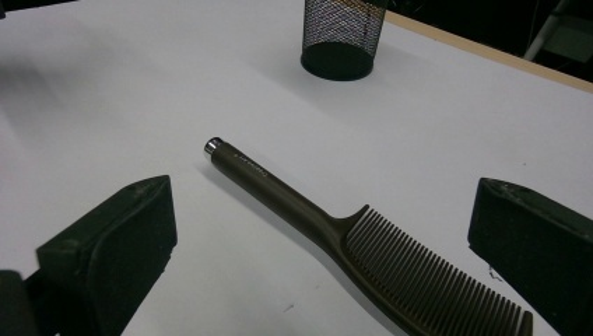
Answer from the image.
(1) Tell me the distance from the viewpoint to the teeth located at x=432, y=279. Roughly is fine.
Solution: 17 centimeters
(2) Tell me the distance from the viewpoint to pixel x=129, y=297. Roughly is fine.
Solution: 6 centimeters
(3) Tell me the distance from the viewpoint to the chrome cap located at x=213, y=146. Roughly is fine.
Solution: 21 centimeters
